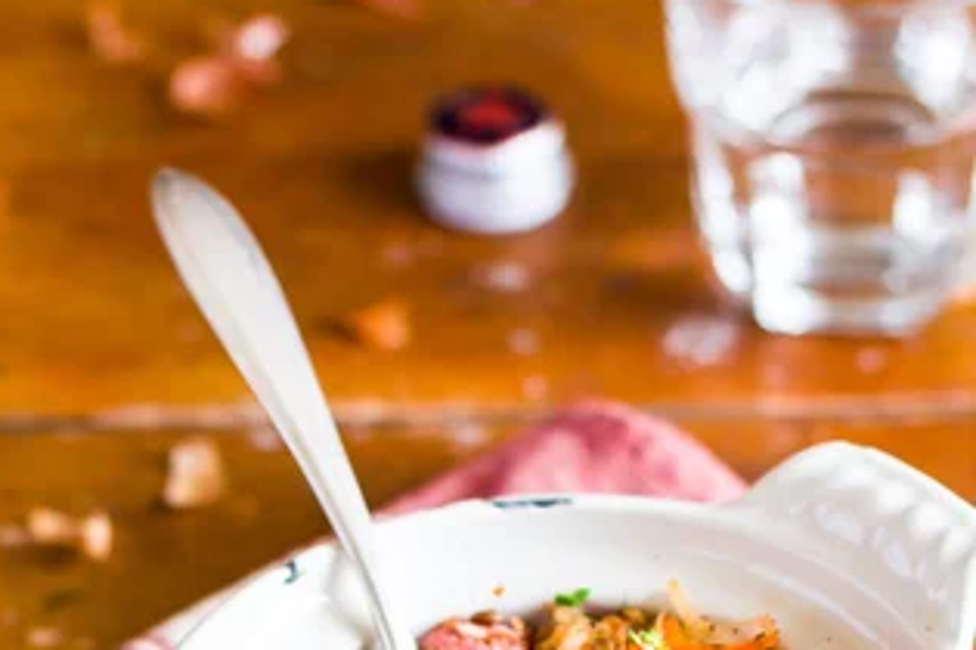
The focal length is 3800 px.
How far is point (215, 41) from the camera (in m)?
1.086
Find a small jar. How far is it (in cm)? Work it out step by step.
Location: (494, 162)
Edges: (419, 153), (574, 171)
Size in the image = √((574 - 419)² + (171 - 153)²) = 156 px
True size ≈ 4.1 cm
Depth = focal length × true size / size in the image = 3800 × 4.1 / 156 = 99.9 cm
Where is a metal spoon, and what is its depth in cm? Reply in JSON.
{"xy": [274, 376], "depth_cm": 73.5}
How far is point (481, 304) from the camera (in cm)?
96.5
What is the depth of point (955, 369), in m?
0.924
